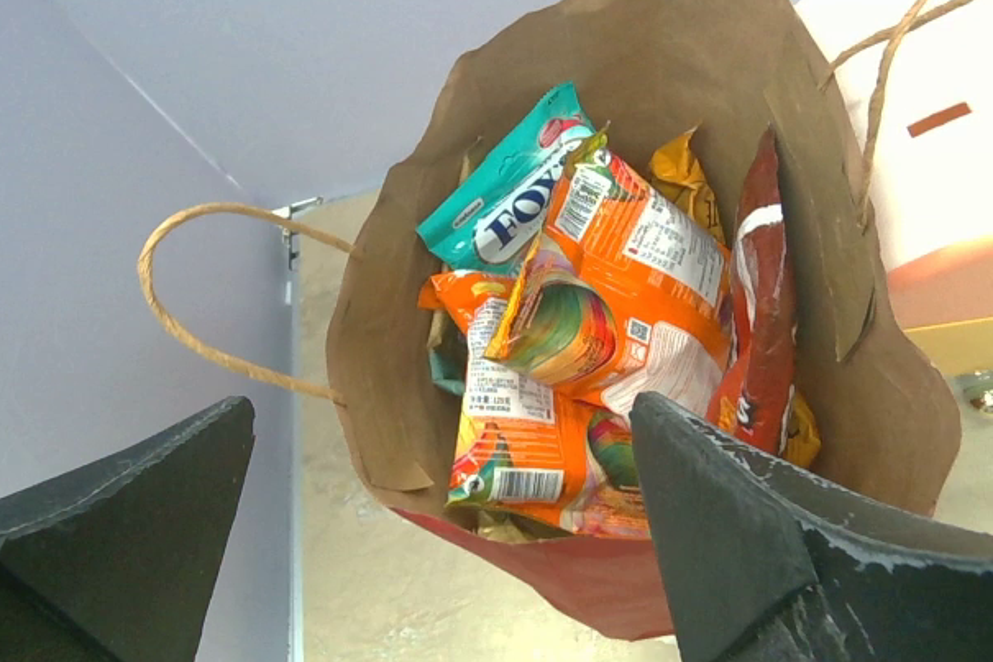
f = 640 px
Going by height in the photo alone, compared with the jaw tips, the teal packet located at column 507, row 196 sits higher.
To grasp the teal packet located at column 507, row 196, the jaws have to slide right.
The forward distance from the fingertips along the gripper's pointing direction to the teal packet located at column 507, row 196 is 21.5 cm.
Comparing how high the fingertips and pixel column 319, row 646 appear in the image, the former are higher.
